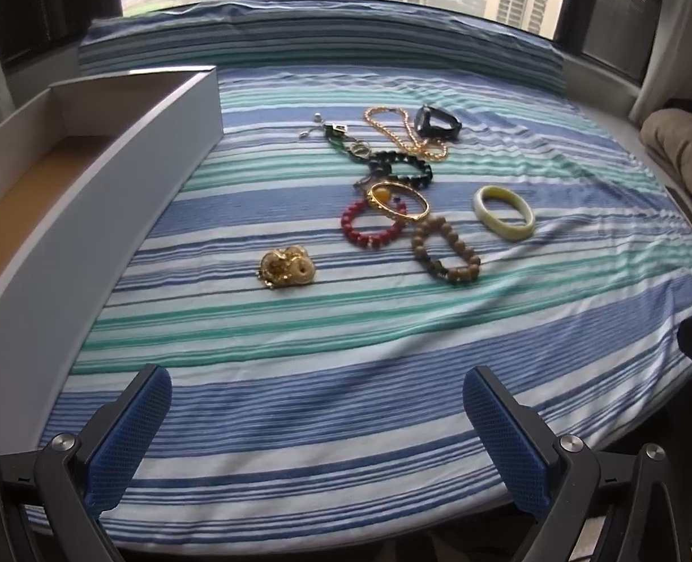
Depth reading at the gold pendant located at (286, 266) in cm? Round it. Digits only.
Answer: 28
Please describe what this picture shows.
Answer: Several bracelets and other pieces of jewellery lie on a striped cloth beside an open white box, with two blue-padded gripper fingers in the foreground.
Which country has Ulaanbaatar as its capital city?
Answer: Ulaanbaatar is the capital city of Mongolia.
What's the distance to point (170, 154) from the camera position in cm? Round it. Digits only.
Answer: 30
what is distance of the striped cloth located at (318, 346) to the camera
In cm, please. Round it. Digits only.
Answer: 25
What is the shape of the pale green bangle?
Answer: A round ring
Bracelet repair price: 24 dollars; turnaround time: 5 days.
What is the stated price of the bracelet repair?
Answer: 24 dollars
I need the actual distance from the gold pendant located at (286, 266) to the long white box located at (52, 256), not the on-screen one. In cm, please. Round it. Digits only.
Answer: 18
